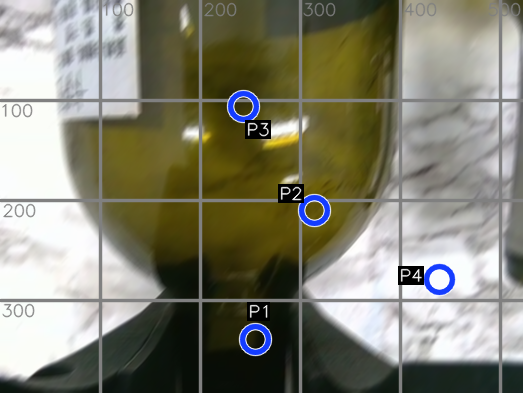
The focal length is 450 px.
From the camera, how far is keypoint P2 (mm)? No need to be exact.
90
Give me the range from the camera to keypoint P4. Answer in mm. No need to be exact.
185
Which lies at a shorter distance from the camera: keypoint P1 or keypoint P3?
keypoint P3
